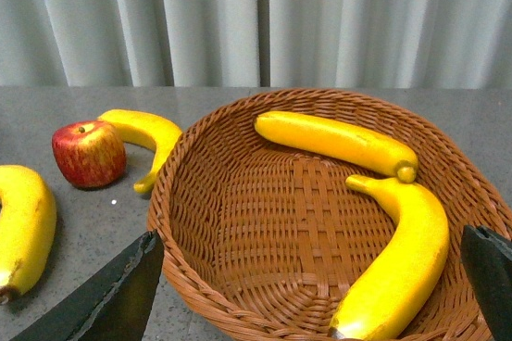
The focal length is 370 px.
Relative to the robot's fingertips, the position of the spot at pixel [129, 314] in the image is lower.
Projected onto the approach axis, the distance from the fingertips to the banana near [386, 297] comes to 7.1 centimetres.
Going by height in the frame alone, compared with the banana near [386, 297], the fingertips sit higher.
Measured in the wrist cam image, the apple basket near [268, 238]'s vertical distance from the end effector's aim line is 14.6 centimetres down.
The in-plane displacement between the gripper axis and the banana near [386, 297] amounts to 6.1 centimetres to the right and 11.4 centimetres down.
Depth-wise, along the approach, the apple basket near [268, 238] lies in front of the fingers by 15.7 centimetres.
